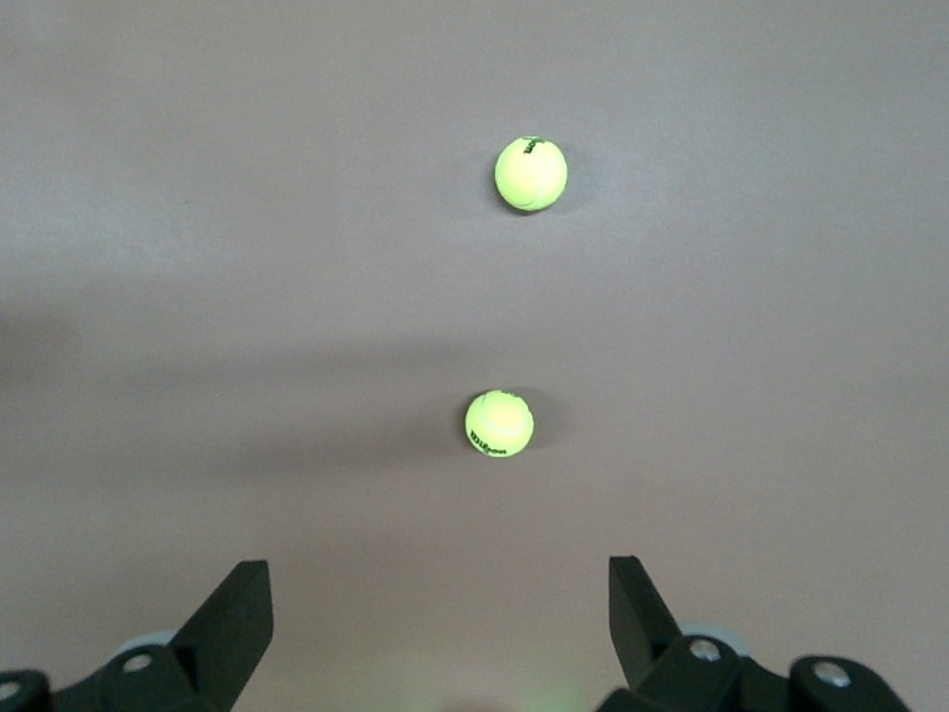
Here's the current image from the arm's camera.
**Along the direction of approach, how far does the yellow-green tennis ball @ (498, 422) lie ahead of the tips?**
39.6 cm ahead.

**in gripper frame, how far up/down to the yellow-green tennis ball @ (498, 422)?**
The gripper should go 4.9 cm down.

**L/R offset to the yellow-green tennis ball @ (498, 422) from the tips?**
Maybe 3.5 cm right.

